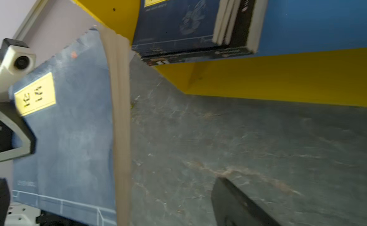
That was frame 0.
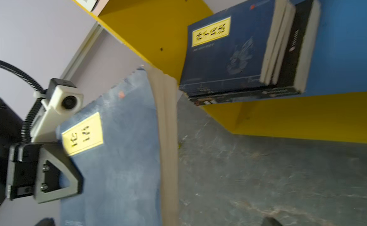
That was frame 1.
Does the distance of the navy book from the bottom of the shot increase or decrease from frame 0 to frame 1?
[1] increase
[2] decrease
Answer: [2]
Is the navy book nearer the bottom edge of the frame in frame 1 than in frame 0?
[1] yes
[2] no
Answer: [1]
